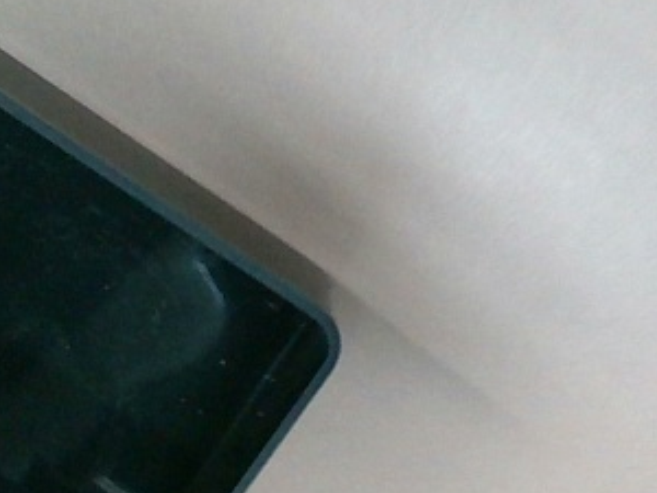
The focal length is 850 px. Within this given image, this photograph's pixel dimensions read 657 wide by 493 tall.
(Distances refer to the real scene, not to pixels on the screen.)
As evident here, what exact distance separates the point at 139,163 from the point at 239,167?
1.63 inches

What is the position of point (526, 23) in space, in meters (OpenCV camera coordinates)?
(0.080, -0.090, 0.345)

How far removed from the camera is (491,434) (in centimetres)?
37.2

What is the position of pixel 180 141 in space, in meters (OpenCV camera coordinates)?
(-0.062, -0.044, 0.365)

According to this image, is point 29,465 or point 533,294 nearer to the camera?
point 533,294

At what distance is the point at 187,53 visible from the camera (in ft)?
1.178

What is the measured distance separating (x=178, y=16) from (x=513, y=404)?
217 millimetres

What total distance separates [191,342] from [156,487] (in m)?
0.071

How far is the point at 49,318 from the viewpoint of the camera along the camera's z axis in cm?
37.7

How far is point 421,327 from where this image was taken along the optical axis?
0.368m

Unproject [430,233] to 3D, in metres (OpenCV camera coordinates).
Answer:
(0.044, -0.005, 0.361)

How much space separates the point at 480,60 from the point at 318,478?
19.7 cm

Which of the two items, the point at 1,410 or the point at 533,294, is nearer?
the point at 533,294

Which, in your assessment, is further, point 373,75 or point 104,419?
point 104,419

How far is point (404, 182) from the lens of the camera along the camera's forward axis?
14.14 inches

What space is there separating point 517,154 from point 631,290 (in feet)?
0.252

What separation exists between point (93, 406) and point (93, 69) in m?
0.146

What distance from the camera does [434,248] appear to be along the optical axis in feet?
1.188

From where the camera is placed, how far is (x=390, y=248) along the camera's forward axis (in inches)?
14.33

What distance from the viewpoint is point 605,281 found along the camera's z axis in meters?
0.357

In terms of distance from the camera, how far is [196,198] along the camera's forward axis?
1.208 ft
